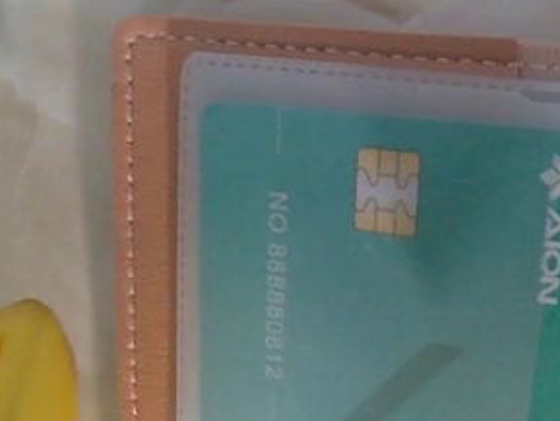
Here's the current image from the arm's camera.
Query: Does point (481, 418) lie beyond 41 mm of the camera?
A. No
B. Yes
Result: B. Yes
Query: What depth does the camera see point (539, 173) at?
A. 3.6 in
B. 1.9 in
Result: A. 3.6 in
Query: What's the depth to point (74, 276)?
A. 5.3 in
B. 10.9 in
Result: A. 5.3 in
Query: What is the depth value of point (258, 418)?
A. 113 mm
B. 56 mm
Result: A. 113 mm
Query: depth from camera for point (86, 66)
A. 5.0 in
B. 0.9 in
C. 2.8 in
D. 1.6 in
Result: A. 5.0 in
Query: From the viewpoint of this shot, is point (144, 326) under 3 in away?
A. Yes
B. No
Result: B. No
